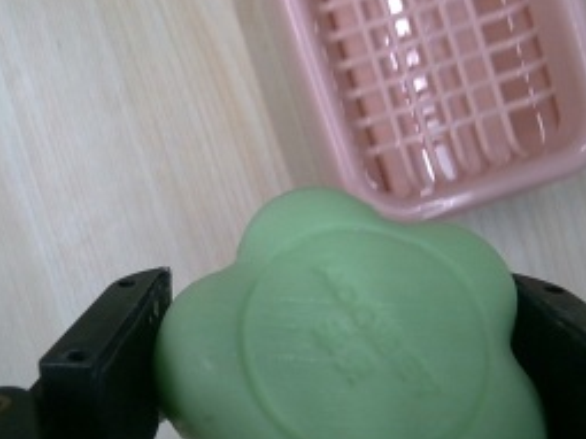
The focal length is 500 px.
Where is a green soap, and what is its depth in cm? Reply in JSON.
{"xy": [345, 384], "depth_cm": 6.5}
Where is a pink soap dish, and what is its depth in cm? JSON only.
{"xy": [453, 74], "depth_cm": 16.4}
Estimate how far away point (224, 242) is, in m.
0.18
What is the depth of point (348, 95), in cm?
16.4
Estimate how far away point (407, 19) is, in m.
0.16
